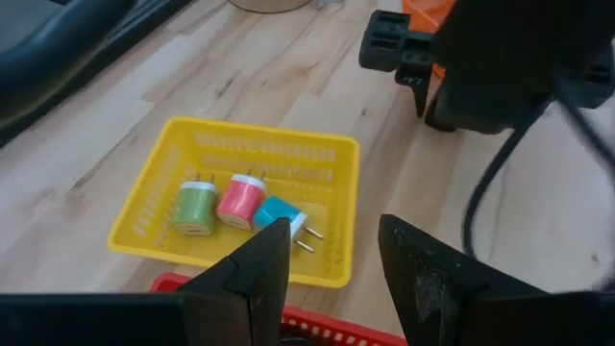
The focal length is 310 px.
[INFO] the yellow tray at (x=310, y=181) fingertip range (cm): 17
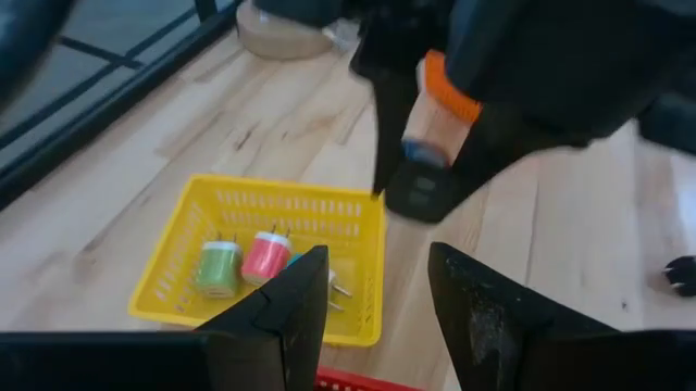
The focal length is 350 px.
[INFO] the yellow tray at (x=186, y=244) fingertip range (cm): 20
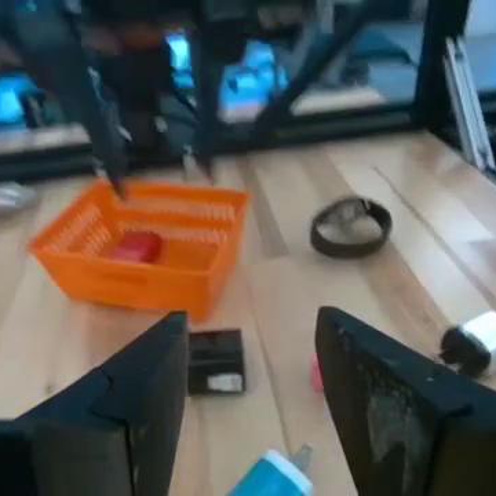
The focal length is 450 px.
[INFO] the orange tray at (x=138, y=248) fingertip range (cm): 30
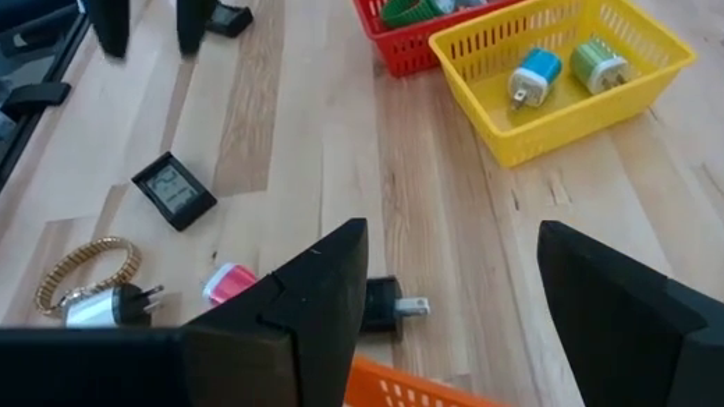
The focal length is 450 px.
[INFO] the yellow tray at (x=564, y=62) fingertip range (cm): 31
